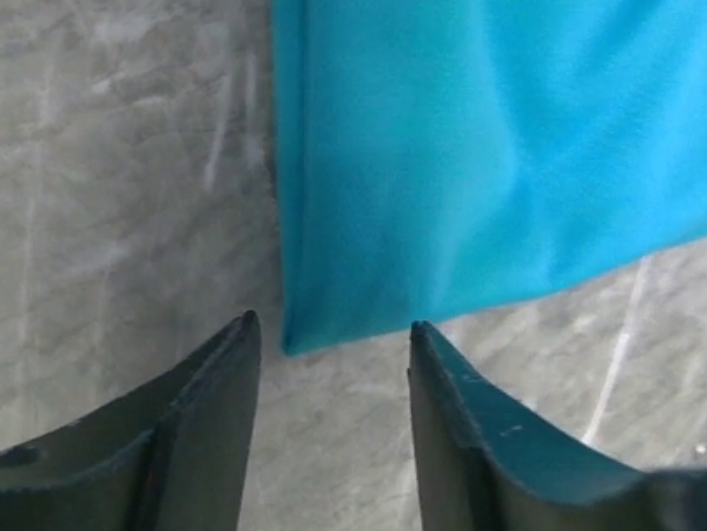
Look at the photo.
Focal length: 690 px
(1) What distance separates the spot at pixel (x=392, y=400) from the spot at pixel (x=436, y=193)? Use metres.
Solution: roughly 0.066m
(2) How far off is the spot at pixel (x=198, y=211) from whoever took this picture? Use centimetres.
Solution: 14.8cm from the camera.
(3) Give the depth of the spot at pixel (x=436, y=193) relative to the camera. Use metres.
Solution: It's about 0.162m away.
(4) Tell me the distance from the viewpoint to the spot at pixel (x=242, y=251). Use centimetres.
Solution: Its depth is about 15.7cm.
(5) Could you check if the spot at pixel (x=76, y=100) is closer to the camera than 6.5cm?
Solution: no
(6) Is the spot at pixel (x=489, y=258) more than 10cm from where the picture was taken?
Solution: yes
